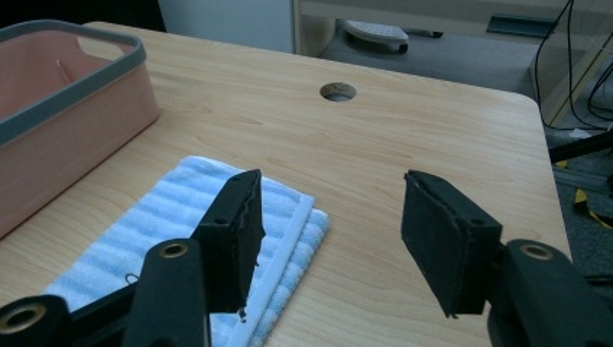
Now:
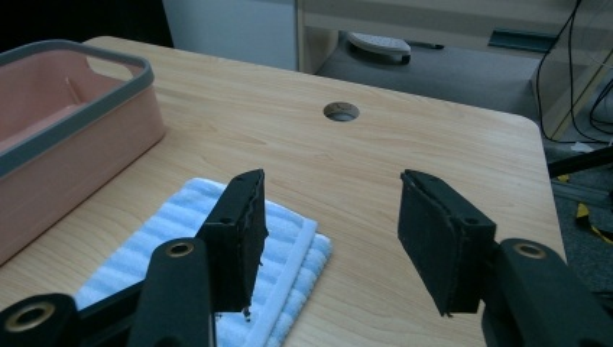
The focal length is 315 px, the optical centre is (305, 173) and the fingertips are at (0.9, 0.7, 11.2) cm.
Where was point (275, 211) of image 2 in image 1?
[271, 187]
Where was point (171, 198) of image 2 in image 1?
[165, 176]
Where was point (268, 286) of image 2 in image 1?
[265, 260]
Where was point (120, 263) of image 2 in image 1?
[114, 239]
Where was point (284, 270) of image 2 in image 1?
[281, 244]
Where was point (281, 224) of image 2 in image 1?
[277, 200]
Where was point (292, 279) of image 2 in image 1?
[289, 253]
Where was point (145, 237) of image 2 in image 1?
[139, 214]
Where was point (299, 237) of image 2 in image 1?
[296, 212]
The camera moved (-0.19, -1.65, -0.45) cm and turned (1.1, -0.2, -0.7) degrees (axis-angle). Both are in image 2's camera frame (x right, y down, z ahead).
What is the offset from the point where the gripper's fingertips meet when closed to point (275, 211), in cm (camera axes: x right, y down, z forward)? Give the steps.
Same point in image 1: (271, 187)
Lens distortion: small
Corrected for the turn = (271, 187) rotated by (-1.1, 0.2, 0.7) degrees = (272, 193)
Shift in y = 193 − 211 = -18 px
Pixels from centre = 193 − 173 = 20 px
Depth = (focal length × move down − pixels from centre × move ahead) ÷ shift = (315 × (-1.65) − 20 × (-0.45)) ÷ (-18) = (-519.75 − (-9)) ÷ (-18) = -510.75 ÷ (-18) = 28.4 cm
Right of the camera = (x − centre x) × depth ÷ focal length = (275 − 305) × 28.4 ÷ 315 = -2.7 cm
Down from the camera = (y − centre y) × depth ÷ focal length = (211 − 173) × 28.4 ÷ 315 = 3.4 cm
Offset = (right, down, depth) − fingertips = (-2.7, 3.4, 28.4) − (0.9, 0.7, 11.2) = (-3.6, 2.7, 17.2) cm
Between the fingers? no
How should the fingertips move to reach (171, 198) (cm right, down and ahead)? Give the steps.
Same point in image 1: (165, 176)
Lens distortion: small
Corrected for the turn = (165, 176) rotated by (-1.1, 0.2, 0.7) degrees = (166, 180)
Shift in y = 180 − 198 = -18 px
Pixels from centre = 180 − 173 = 7 px
Depth = (focal length × move down − pixels from centre × move ahead) ÷ shift = (315 × (-1.65) − 7 × (-0.45)) ÷ (-18) = (-519.75 − (-3.15)) ÷ (-18) = -516.6 ÷ (-18) = 28.7 cm
Right of the camera ≈ -12.3 cm
Down from the camera ≈ 2.4 cm
Offset = (right, down, depth) − fingertips = (-12.3, 2.4, 28.7) − (0.9, 0.7, 11.2) = (-13.2, 1.7, 17.5) cm
Between the fingers? no
